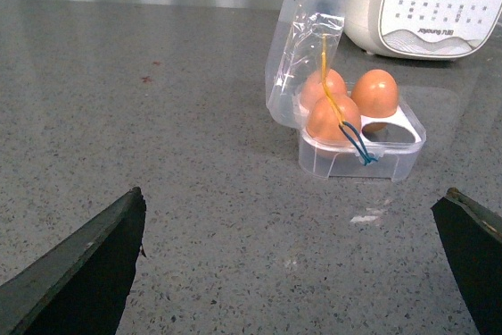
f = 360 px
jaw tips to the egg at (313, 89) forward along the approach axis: 186 millimeters
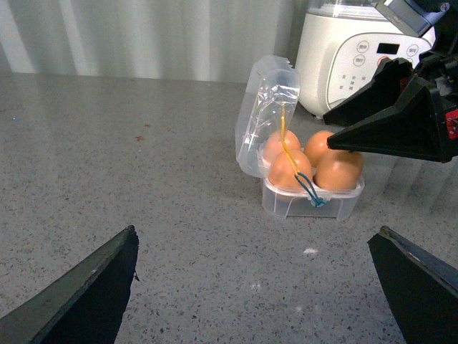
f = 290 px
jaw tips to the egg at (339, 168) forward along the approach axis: 154 millimeters
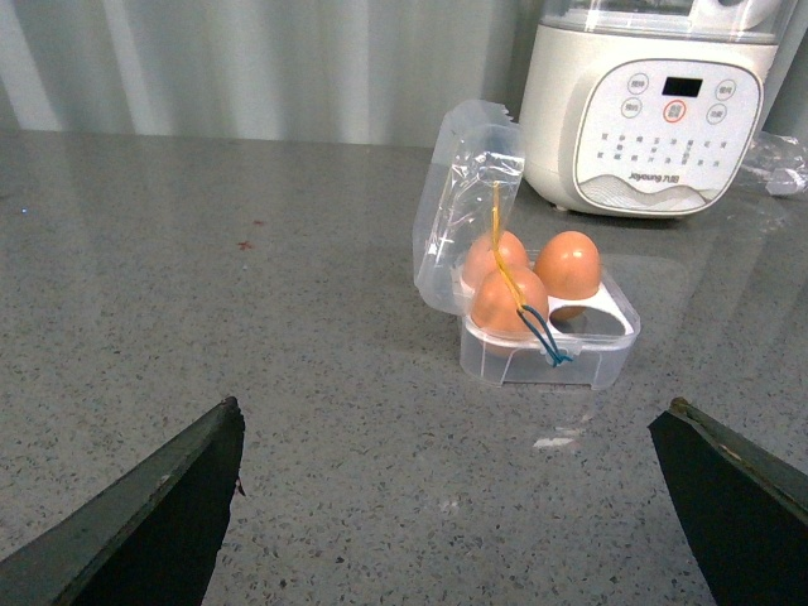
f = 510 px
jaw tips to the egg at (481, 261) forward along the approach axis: 184 millimeters
